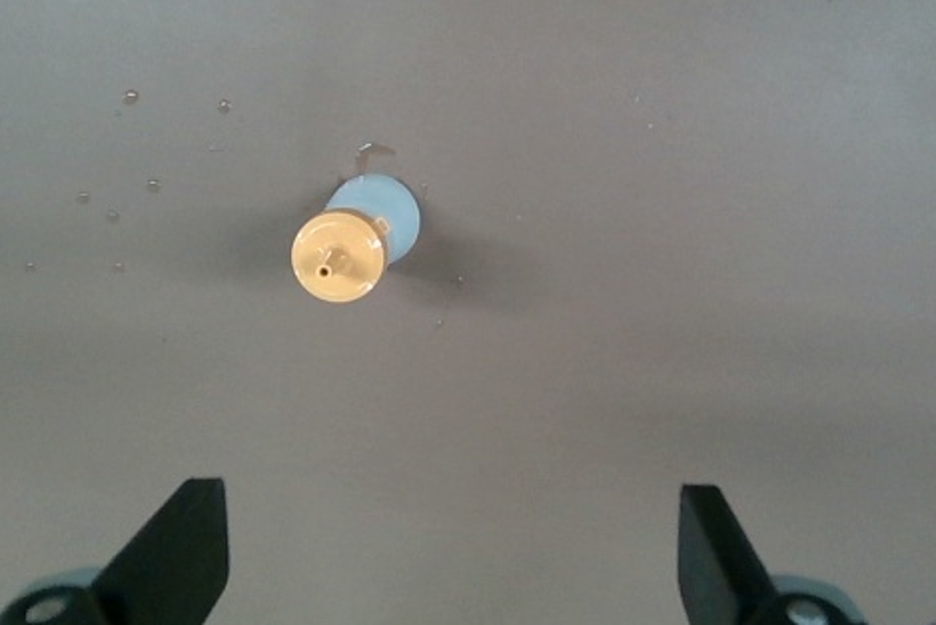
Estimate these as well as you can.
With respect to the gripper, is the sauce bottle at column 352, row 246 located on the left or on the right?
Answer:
Compared with the jaws, the sauce bottle at column 352, row 246 is off to the left.
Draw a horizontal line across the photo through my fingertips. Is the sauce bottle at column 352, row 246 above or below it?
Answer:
The sauce bottle at column 352, row 246 appears above the fingertips in the photo.
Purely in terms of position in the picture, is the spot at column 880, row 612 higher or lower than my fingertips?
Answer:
The spot at column 880, row 612 is lower in the picture.
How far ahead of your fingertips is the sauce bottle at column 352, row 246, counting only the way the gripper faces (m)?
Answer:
Only counting the approach direction, the sauce bottle at column 352, row 246 is forward of the fingertip plane by 0.284 meters.
